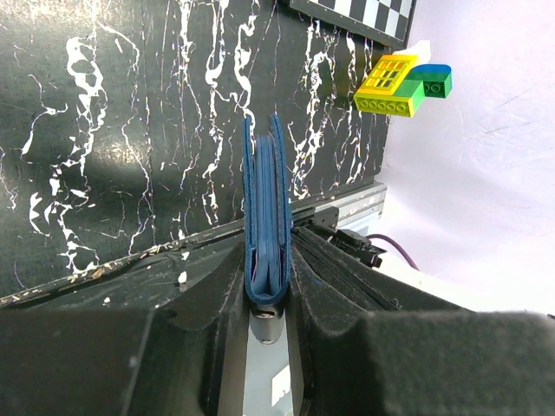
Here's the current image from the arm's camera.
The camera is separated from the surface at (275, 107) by 44.0 centimeters.
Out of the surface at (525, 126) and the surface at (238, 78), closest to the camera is the surface at (238, 78).
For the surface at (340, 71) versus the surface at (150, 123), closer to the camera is the surface at (150, 123).
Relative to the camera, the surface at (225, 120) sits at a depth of 38.8 centimeters.
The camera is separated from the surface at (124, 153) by 31.6 centimeters.
